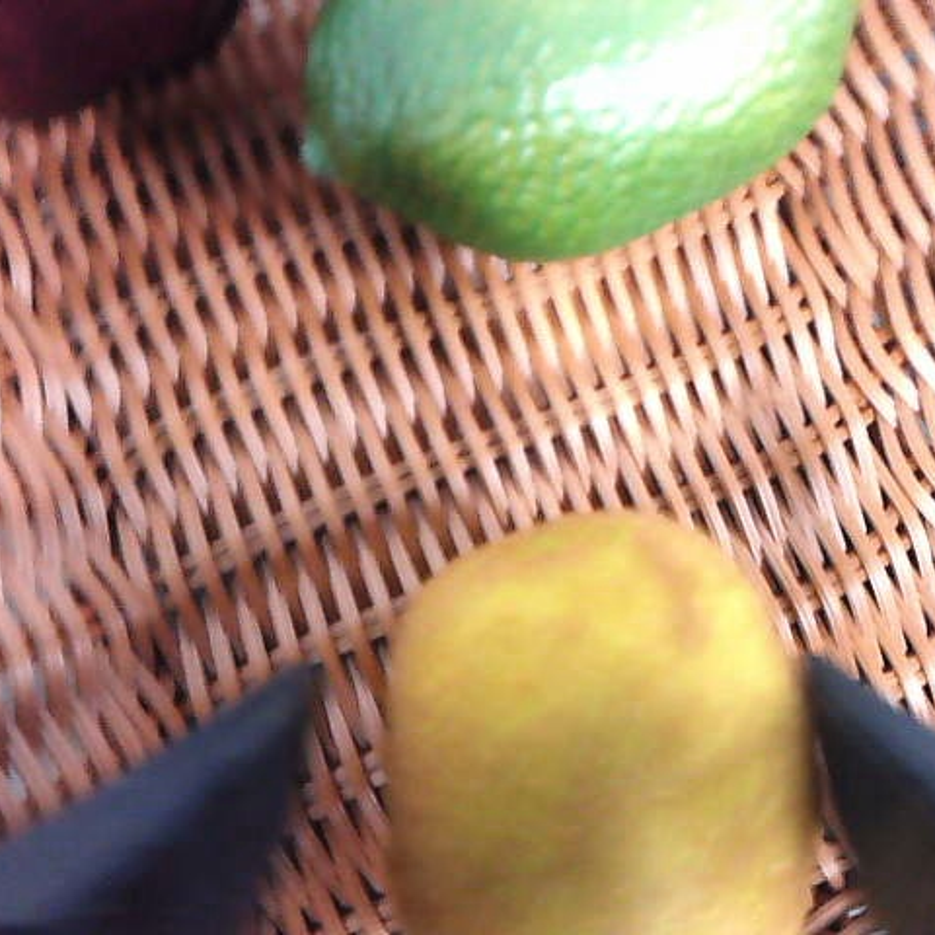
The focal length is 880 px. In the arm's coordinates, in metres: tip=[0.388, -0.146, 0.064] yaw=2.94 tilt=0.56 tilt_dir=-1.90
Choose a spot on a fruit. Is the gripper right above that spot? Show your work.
Fruit: pixel (600, 764)
Where the gripper would land: (569, 681)
Error right in the picture ≈ 0.002 m
Error up in the picture ≈ -0.008 m
Picture right, in the arm's axes = (cos(yaw), sin(yaw)) = (cos(2.94), sin(2.94)) = (-0.980, 0.200)
Picture up, in the arm's axes = (-sin(yaw), cos(yaw)) = (-0.200, -0.980)
Move = error right * picture right + error up * picture up = 0.002 * (-0.980, 0.200) + (-0.008) * (-0.200, -0.980) = (0.000, 0.008) m
New position = tip + move = (0.388, -0.146) + (0.000, 0.008) = (0.388, -0.138) m
Distance to move = sqrt(0.000^2 + 0.008^2) = 0.008 m
Lined up (within 0.02 m)? 0.008 < 0.02, so yes
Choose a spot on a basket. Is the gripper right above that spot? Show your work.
Basket: pixel (232, 404)
Where the gripper would land: (569, 681)
Error right in the picture ≈ -0.054 m
Error up in the picture ≈ 0.045 m
Picture right, in the arm's axes = (cos(yaw), sin(yaw)) = (cos(2.94), sin(2.94)) = (-0.980, 0.200)
Picture up, in the arm's axes = (-sin(yaw), cos(yaw)) = (-0.200, -0.980)
Move = error right * picture right + error up * picture up = -0.054 * (-0.980, 0.200) + 0.045 * (-0.200, -0.980) = (0.044, -0.055) m
New position = tip + move = (0.388, -0.146) + (0.044, -0.055) = (0.432, -0.201) m
Distance to move = sqrt(0.044^2 + (-0.055)^2) = 0.070 m
Lined up (within 0.02 m)? 0.070 >= 0.02, so no
